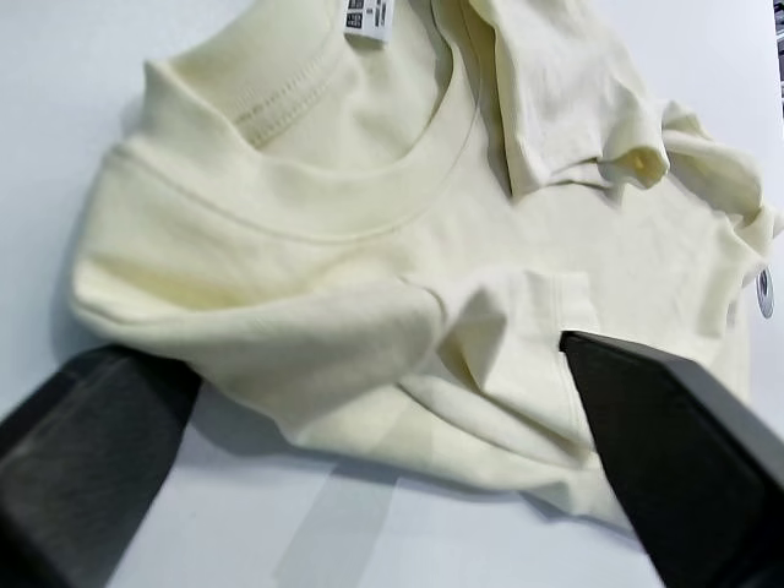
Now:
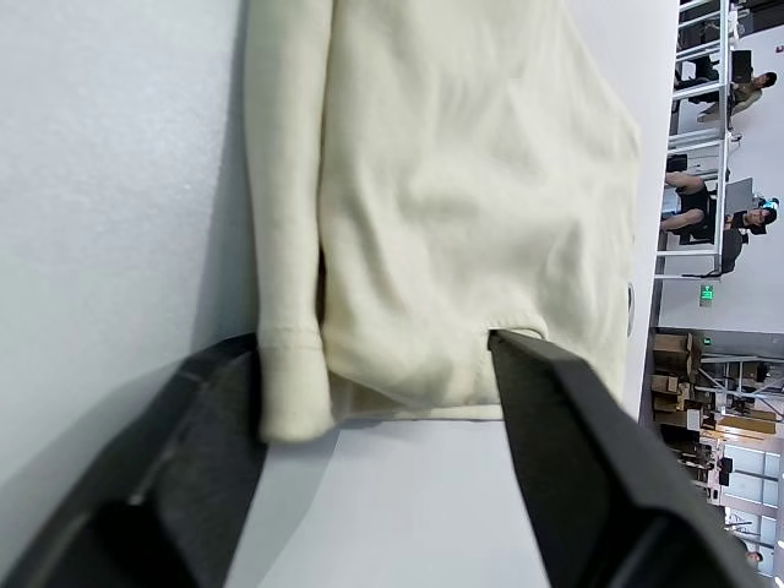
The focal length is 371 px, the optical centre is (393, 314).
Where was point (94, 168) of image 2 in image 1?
[463, 245]
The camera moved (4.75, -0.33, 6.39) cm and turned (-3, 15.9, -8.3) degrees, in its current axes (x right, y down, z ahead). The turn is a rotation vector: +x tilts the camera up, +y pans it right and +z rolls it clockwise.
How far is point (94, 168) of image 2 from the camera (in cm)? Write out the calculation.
Same point in image 1: (463, 245)
Lens distortion: small
With the camera's turn undone = (463, 245) rotated by (3, -15.9, 8.3) degrees = (370, 229)
Shift in x = 370 − 94 = 276 px
Pixels from centre = 370 − 393 = -23 px
Depth = (focal length × move right − pixels from centre × move ahead) / shift = (371 × 4.75 − (-23) × 6.39) / 276 = (1762.25 − (-146.97)) / 276 = 1909.22 / 276 = 6.9 cm
